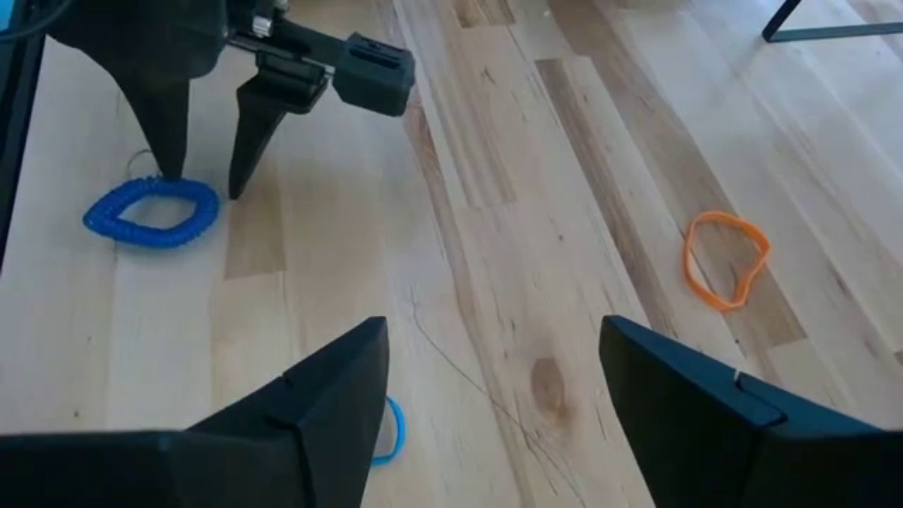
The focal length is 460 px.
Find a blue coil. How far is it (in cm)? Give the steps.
Position in the image: (102, 220)
Opposite edges: (92, 206), (215, 218)
Size in pixels = sqrt((215 - 92)^2 + (218 - 206)^2) = 124 px
Physical size ≈ 6.0 cm
Depth = focal length * physical size / size in pixels = 460 * 6.0 / 124 = 22.3 cm
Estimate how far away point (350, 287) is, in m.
0.24
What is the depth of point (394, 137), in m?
0.28
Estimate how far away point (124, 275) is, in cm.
22.8
